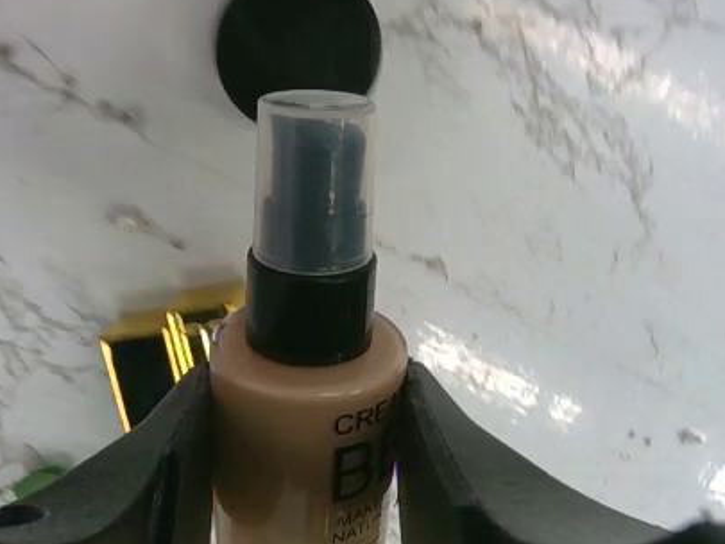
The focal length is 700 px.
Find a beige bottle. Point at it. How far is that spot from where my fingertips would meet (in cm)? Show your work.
Where the fingertips would meet: pixel (312, 380), depth ≈ 14.9 cm
Beige bottle: pixel (307, 365), depth ≈ 12.1 cm
Forward = object depth - fingertip depth = 12.1 - 14.9 = -2.8 cm
Right of the fingertips ≈ -0.1 cm
Down from the fingertips ≈ -0.6 cm
Total distance = sqrt(forward^2 + right^2 + down^2) = sqrt((-2.8)^2 + (-0.1)^2 + (-0.6)^2) = 2.9 cm
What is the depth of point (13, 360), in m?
0.252
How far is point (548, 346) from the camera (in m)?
0.240
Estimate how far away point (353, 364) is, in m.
0.123
